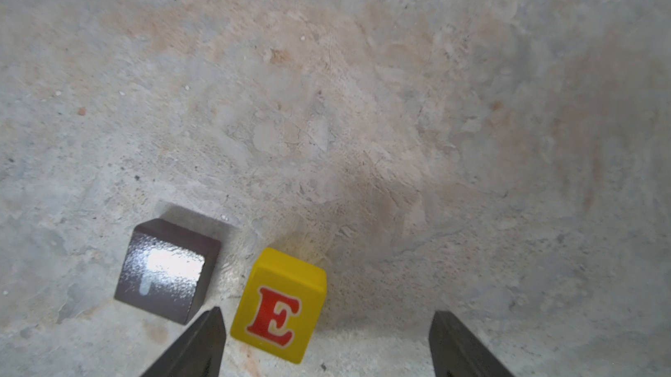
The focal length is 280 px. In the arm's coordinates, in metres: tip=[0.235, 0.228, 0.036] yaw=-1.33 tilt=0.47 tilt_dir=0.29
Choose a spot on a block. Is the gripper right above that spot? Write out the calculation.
Block: pixel (281, 302)
Where the gripper would land: (329, 288)
Gap right in the picture ≈ -0.018 m
Gap up in the picture ≈ 0.003 m
Picture right, in the arm's axes = (cos(yaw), sin(yaw)) = (cos(-1.33), sin(-1.33)) = (0.238, -0.971)
Picture up, in the arm's axes = (-sin(yaw), cos(yaw)) = (0.971, 0.238)
Move = gap right · picture right + gap up · picture up = -0.018 · (0.238, -0.971) + 0.003 · (0.971, 0.238) = (-0.001, 0.018) m
New position = tip + move = (0.235, 0.228) + (-0.001, 0.018) = (0.234, 0.246) m
Distance to move = √((-0.001)² + 0.018²) = 0.018 m
Lined up (within 0.02 m)? 0.018 < 0.02, so yes
